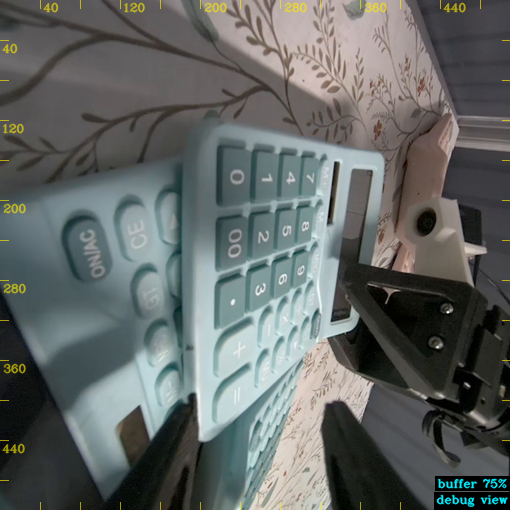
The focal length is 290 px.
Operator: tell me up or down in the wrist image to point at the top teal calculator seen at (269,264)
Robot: Up.
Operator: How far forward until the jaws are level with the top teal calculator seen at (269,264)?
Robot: About 4.6 centimeters.
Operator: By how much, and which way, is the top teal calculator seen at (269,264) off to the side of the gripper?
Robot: It comes to 0.6 centimeters right.
